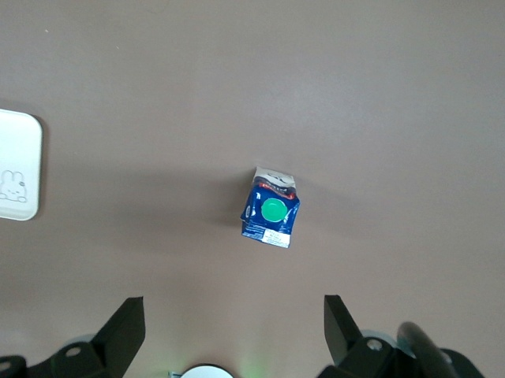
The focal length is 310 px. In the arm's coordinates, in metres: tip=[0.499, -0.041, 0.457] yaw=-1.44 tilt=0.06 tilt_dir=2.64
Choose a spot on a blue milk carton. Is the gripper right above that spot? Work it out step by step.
Blue milk carton: at (272, 205)
Where the gripper would land: (251, 201)
Offset right in the picture ~ 0.029 m
Offset up in the picture ~ -0.004 m
Picture right, in the arm's axes = (cos(yaw), sin(yaw)) = (cos(-1.44), sin(-1.44)) = (0.130, -0.991)
Picture up, in the arm's axes = (-sin(yaw), cos(yaw)) = (0.991, 0.130)
Move = offset right * picture right + offset up * picture up = 0.029 * (0.130, -0.991) + (-0.004) * (0.991, 0.130) = (0.000, -0.029) m
Target = tip + move = (0.499, -0.041) + (0.000, -0.029) = (0.499, -0.070) m
Distance to move = sqrt(0.000**2 + (-0.029)**2) = 0.029 m
Lined up (within 0.02 m)? 0.029 >= 0.02, so no
